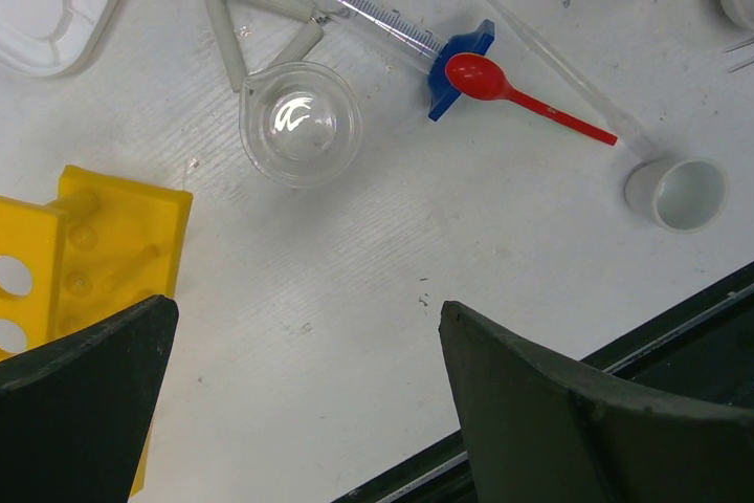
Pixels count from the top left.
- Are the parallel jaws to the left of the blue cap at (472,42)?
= yes
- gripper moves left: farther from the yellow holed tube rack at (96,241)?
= no
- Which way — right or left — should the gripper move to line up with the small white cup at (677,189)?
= right
